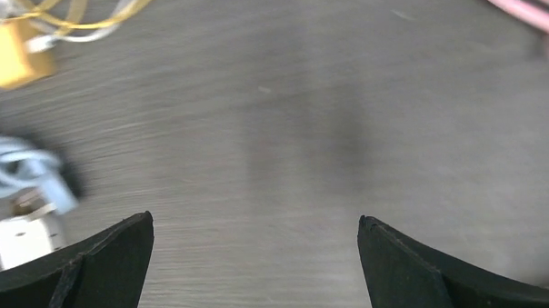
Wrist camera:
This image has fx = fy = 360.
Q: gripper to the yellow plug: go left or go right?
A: Left
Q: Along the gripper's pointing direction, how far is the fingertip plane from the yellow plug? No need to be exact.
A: Approximately 16 centimetres
